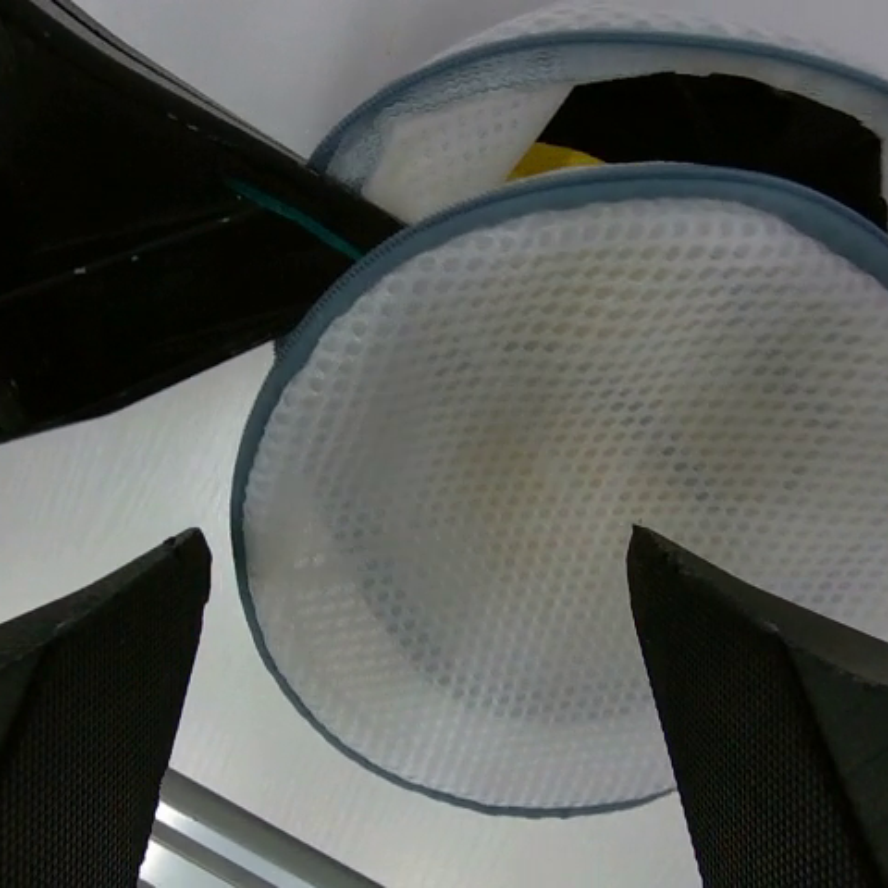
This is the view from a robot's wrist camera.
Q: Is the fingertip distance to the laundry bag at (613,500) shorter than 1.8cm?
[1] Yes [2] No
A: 2
